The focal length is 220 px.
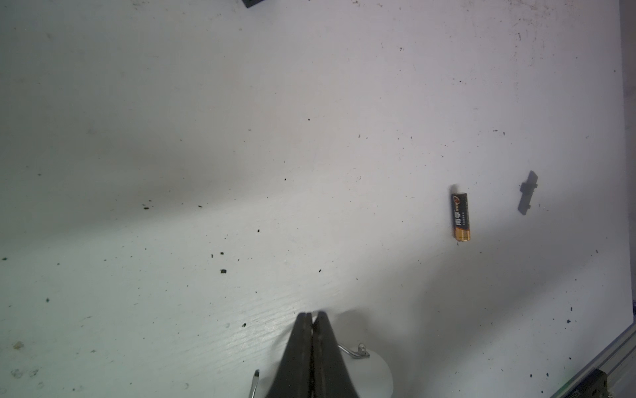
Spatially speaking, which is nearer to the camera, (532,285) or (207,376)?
(207,376)

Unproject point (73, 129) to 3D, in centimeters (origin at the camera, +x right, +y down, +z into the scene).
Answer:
(-14.8, -3.8, 13.7)

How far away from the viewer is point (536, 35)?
30.2cm

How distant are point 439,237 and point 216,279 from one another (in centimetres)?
22.7

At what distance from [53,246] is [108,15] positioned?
14.0 cm

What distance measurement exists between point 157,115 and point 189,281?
0.11m

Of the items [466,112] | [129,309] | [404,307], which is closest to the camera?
[129,309]

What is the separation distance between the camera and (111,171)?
0.472ft

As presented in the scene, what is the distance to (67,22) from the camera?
13.5 cm

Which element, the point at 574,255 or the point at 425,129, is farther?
the point at 574,255

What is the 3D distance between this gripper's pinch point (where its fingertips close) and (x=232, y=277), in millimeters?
99

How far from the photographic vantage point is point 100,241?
14.2 cm

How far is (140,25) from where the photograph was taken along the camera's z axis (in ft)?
0.48

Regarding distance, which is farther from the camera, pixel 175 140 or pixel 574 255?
pixel 574 255

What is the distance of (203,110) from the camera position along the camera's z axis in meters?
0.16

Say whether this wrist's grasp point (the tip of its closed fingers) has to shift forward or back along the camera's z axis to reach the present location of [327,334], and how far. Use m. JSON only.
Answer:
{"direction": "back", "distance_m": 0.017}

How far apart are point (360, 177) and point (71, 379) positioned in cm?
24.2

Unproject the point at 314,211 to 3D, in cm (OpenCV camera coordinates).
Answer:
(0.1, 1.3, 19.3)

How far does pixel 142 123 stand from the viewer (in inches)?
5.87

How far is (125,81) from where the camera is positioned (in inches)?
5.72

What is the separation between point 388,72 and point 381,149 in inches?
2.78

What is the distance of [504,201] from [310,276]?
0.886 feet

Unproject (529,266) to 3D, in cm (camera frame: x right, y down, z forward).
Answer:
(29.8, 9.1, 30.7)

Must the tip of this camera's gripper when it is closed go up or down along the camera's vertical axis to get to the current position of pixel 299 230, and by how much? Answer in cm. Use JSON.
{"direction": "up", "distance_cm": 2.4}

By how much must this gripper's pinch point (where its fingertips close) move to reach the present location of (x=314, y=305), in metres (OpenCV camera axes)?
(0.000, 0.039, 0.100)

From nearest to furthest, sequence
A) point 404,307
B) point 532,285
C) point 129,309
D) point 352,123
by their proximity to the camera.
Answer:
point 129,309 < point 352,123 < point 404,307 < point 532,285

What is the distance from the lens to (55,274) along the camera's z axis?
0.443 ft
